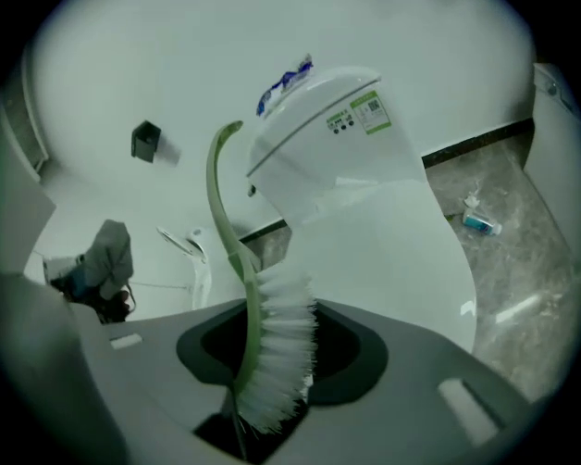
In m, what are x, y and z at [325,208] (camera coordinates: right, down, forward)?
(0.091, -0.062, 0.358)

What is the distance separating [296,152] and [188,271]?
5.466 feet

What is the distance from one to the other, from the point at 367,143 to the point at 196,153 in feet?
2.423

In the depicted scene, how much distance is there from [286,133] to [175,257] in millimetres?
1645

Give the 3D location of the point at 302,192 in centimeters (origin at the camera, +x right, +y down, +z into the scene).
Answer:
(3.1, -10.6, 35.8)

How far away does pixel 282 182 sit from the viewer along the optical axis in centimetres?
34.1

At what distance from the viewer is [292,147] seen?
27.0 centimetres

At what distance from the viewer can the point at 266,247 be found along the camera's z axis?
1229 millimetres

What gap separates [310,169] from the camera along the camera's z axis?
306mm

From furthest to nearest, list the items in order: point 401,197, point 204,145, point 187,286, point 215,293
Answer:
1. point 187,286
2. point 215,293
3. point 204,145
4. point 401,197

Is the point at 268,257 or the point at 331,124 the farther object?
the point at 268,257

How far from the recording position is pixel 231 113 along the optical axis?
41.7cm

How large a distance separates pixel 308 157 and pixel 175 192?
1003mm

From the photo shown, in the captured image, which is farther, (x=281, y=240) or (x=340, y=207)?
(x=281, y=240)

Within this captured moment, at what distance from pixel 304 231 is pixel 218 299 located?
0.805 m

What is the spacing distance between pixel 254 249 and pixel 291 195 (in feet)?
3.587

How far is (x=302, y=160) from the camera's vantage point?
0.292 m

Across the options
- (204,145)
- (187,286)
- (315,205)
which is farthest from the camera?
(187,286)

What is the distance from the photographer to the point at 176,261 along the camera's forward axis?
4.039 feet

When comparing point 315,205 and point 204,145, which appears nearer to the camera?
point 315,205

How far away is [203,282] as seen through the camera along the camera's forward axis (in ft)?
3.399

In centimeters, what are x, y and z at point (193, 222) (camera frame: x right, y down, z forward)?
(-91.1, -9.0, 115.5)

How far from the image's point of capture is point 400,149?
0.705 feet
